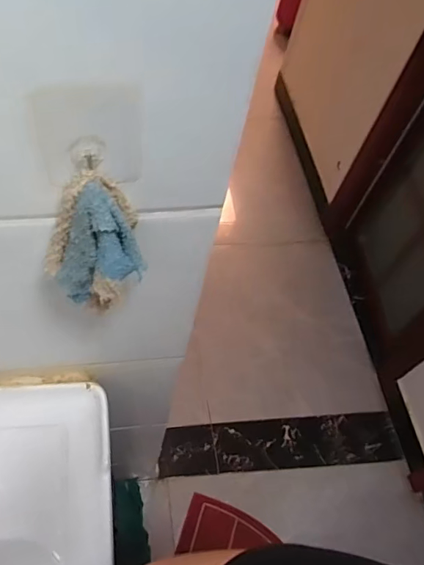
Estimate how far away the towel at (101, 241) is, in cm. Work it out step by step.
Opposite edges: (98, 174), (98, 308)
Actual size: about 11.7 cm
Size in pixels = 308 - 174 = 134 px
Focal length: about 460 px
Distance = focal length * actual size / size in pixels = 460 * 11.7 / 134 = 40.2 cm
